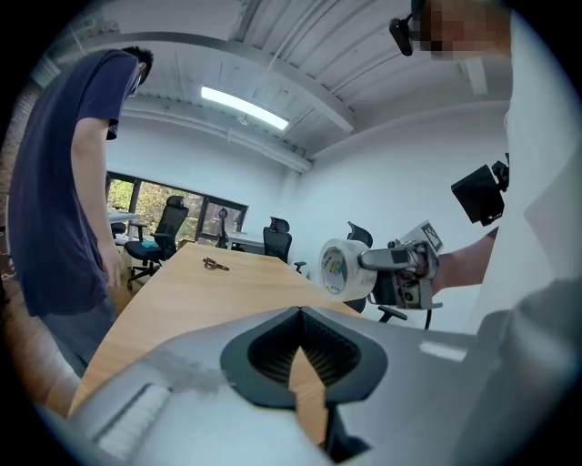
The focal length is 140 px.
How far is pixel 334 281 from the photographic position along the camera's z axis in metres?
0.234

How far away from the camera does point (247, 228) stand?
2.972 metres

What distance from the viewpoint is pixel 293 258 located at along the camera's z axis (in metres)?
2.567

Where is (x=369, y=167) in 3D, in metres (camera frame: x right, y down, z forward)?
(0.952, -0.836, 1.507)

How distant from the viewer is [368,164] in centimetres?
152.2

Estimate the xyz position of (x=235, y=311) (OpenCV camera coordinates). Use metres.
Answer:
(-0.191, 0.252, 0.391)

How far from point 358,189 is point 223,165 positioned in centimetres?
257.2

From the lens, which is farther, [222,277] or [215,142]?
[215,142]

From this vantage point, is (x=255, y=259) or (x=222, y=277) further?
(x=255, y=259)

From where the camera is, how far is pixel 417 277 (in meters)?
0.181

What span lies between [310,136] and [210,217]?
2.668 m

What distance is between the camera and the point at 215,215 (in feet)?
8.901

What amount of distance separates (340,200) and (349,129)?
1049 millimetres

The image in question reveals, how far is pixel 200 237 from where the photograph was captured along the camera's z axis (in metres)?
2.607

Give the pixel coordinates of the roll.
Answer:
(346, 268)

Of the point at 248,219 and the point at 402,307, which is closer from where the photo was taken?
the point at 402,307

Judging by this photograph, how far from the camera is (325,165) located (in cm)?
225.1

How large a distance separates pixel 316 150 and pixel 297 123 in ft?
2.053
